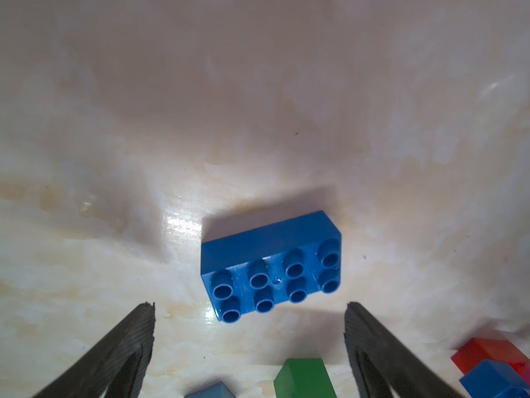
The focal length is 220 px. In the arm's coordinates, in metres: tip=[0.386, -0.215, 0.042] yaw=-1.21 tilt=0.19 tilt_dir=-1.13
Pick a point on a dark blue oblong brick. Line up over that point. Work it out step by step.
Dark blue oblong brick: at (270, 266)
Spot straight below the gripper: (242, 301)
Offset right in the picture ≈ 0.014 m
Offset up in the picture ≈ 0.016 m
Picture right, in the arm's axes = (cos(yaw), sin(yaw)) = (cos(-1.21), sin(-1.21)) = (0.353, -0.936)
Picture up, in the arm's axes = (-sin(yaw), cos(yaw)) = (0.936, 0.353)
Move = offset right · picture right + offset up · picture up = 0.014 · (0.353, -0.936) + 0.016 · (0.936, 0.353) = (0.020, -0.007) m
Goal = tip + move = (0.386, -0.215) + (0.020, -0.007) = (0.406, -0.222) m
Length of the move = √(0.020² + (-0.007)²) = 0.021 m
Lined up before moving (within 0.02 m)? 0.021 ≥ 0.02, so no
